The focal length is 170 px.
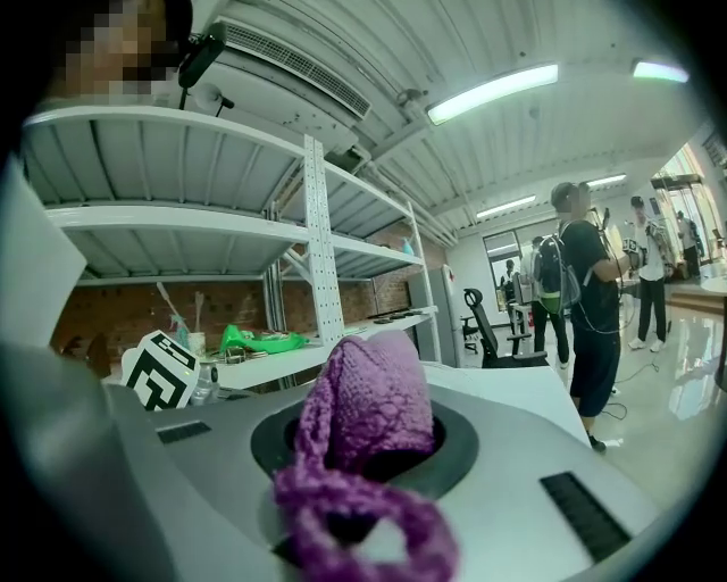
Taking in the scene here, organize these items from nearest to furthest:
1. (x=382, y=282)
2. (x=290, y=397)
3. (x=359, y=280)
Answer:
1. (x=290, y=397)
2. (x=359, y=280)
3. (x=382, y=282)

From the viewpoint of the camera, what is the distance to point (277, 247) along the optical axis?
631 mm

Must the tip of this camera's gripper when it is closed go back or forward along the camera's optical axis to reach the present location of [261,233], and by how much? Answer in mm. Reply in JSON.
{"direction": "forward", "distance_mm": 355}

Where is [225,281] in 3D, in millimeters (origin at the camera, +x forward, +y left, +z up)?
(859, 852, 67)

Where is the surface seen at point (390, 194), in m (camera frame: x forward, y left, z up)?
(2.119, -0.311, 1.315)

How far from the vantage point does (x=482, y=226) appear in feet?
12.962

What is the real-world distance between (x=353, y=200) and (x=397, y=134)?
1166 mm

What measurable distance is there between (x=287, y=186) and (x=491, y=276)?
485.7 centimetres

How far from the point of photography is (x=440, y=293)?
2138 millimetres

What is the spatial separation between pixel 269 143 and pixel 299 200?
467mm

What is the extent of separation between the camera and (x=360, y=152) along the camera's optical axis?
4.596 feet

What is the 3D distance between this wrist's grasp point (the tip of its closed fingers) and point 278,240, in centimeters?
60.7

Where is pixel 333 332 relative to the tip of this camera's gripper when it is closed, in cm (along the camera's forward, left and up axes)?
(49.4, 11.4, -9.1)

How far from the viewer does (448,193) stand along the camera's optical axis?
108.13 inches

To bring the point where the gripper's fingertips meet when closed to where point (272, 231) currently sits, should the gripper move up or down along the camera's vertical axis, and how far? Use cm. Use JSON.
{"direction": "up", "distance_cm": 24.7}

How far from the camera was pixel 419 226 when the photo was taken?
319.1 cm

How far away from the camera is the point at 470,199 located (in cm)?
269.2

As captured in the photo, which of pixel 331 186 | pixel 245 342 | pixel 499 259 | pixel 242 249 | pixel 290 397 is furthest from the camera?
pixel 499 259

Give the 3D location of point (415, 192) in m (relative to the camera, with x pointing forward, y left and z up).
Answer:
(2.645, -0.824, 1.713)

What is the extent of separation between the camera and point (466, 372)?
0.276 metres

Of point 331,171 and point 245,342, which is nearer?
point 245,342

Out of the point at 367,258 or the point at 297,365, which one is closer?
the point at 297,365

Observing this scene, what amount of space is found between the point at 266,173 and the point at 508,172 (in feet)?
11.460

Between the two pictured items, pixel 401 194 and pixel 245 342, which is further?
pixel 401 194

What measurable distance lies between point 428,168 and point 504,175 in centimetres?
148.8

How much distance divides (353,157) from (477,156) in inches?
72.94

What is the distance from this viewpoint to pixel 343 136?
1.144 m
